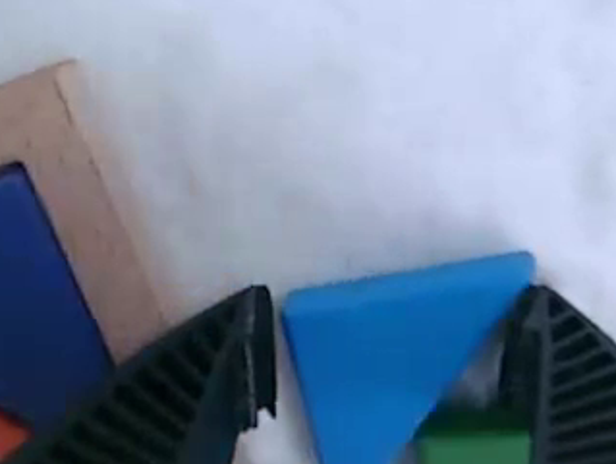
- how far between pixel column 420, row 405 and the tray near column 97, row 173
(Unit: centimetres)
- Roughly 5.4 centimetres.
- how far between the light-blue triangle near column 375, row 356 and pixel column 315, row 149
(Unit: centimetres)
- Roughly 3.0 centimetres.
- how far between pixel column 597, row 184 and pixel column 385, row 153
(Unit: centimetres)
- Roughly 2.8 centimetres.
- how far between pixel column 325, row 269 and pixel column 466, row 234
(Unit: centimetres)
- Roughly 2.0 centimetres.
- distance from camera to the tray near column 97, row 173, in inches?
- Roughly 4.6 inches.
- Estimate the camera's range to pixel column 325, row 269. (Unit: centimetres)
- Roughly 12.1 centimetres.
